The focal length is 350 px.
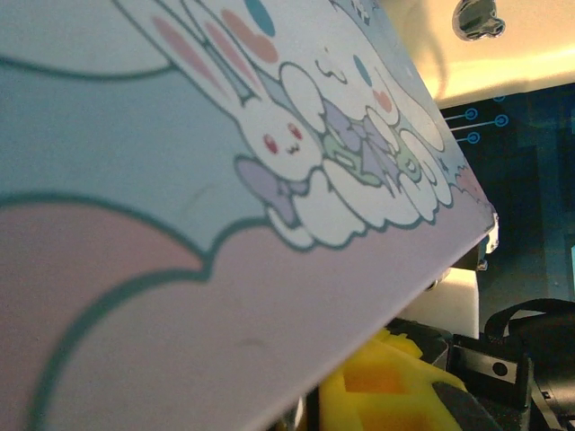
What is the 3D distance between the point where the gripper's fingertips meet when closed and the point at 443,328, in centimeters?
12.9

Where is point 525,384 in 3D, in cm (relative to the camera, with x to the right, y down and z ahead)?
(10.5, 7.5, 15.3)

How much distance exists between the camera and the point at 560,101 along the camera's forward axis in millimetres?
476

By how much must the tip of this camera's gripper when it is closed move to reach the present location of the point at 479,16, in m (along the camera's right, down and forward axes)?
(0.174, -0.216, 0.223)

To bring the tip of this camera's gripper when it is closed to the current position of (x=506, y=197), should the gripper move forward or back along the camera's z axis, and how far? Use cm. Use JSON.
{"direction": "forward", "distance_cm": 43.1}

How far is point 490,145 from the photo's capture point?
1.726 feet

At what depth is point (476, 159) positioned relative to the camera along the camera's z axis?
53.8 centimetres

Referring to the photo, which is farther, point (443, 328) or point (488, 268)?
point (488, 268)

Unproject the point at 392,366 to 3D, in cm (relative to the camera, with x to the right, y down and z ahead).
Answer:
(2.0, 3.0, 6.8)

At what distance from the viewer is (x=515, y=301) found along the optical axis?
0.532 metres

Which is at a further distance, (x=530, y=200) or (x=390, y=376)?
(x=530, y=200)

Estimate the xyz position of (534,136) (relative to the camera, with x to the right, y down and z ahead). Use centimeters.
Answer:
(35.4, -11.2, 49.7)

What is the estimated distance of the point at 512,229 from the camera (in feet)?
1.717

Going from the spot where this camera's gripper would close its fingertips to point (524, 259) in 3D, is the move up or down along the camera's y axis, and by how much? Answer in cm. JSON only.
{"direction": "down", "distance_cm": 3.3}

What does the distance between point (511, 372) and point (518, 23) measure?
297 mm

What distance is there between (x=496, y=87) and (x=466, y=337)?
0.907 ft

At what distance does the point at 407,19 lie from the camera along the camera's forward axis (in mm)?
349

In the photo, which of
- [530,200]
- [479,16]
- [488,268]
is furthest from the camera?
[488,268]

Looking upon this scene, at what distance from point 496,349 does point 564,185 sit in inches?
17.44

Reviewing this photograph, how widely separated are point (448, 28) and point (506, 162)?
0.902 feet

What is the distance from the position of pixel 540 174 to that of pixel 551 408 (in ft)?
1.348

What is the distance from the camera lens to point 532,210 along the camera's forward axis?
508 millimetres

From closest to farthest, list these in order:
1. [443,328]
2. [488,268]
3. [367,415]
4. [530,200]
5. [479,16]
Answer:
[367,415] → [443,328] → [479,16] → [530,200] → [488,268]

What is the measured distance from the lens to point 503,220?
1.733 feet

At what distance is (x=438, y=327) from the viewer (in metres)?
0.189
